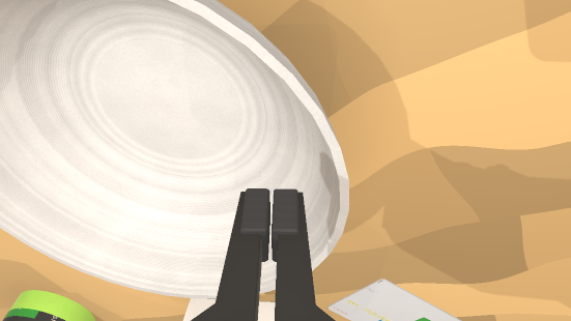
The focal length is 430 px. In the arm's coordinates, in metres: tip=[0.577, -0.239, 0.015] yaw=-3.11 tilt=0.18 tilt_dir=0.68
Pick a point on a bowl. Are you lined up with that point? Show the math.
Bowl: pixel (127, 120)
Where the gripper would land: (295, 103)
Offset right in the picture ≈ -0.078 m
Offset up in the picture ≈ -0.032 m
Picture right, in the arm's axes = (cos(yaw), sin(yaw)) = (cos(-3.11), sin(-3.11)) = (-1.000, -0.032)
Picture up, in the arm's axes = (-sin(yaw), cos(yaw)) = (0.032, -1.000)
Move = offset right × picture right + offset up × picture up = -0.078 × (-1.000, -0.032) + (-0.032) × (0.032, -1.000) = (0.077, 0.034) m
Goal = tip + move = (0.577, -0.239) + (0.077, 0.034) = (0.654, -0.205) m
Distance to move = √(0.077² + 0.034²) = 0.084 m
Lined up (within 0.02 m)? 0.084 ≥ 0.02, so no
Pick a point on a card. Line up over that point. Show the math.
Card: pixel (404, 318)
Where the gripper would land: (295, 103)
Offset right in the picture ≈ 0.071 m
Offset up in the picture ≈ -0.178 m
Picture right, in the arm's axes = (cos(yaw), sin(yaw)) = (cos(-3.11), sin(-3.11)) = (-1.000, -0.032)
Picture up, in the arm's axes = (-sin(yaw), cos(yaw)) = (0.032, -1.000)
Move = offset right × picture right + offset up × picture up = 0.071 × (-1.000, -0.032) + (-0.178) × (0.032, -1.000) = (-0.077, 0.176) m
Goal = tip + move = (0.577, -0.239) + (-0.077, 0.176) = (0.500, -0.063) m
Distance to move = √((-0.077)² + 0.176²) = 0.192 m
Lined up already (within 0.02 m)? 0.192 ≥ 0.02, so no
